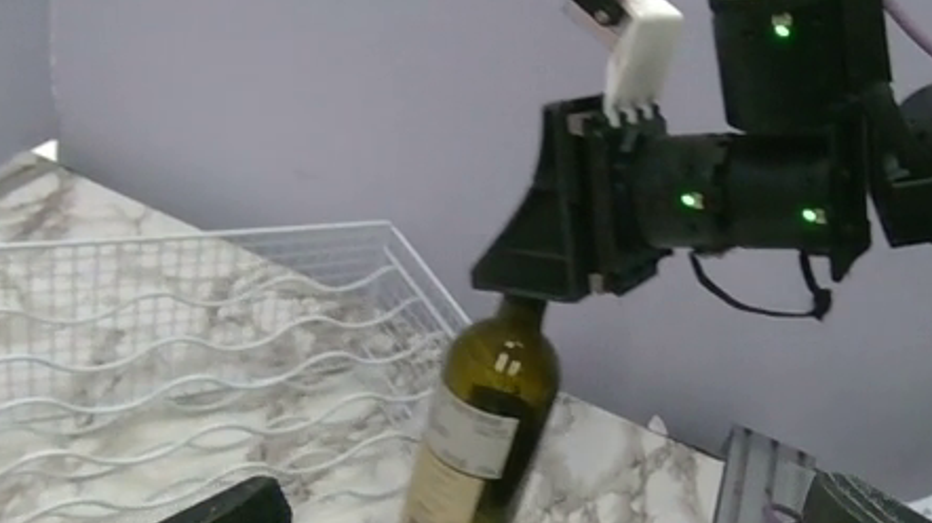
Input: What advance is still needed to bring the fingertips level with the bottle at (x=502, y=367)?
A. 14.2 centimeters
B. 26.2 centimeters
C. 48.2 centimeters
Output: B
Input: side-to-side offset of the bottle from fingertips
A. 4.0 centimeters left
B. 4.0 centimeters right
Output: A
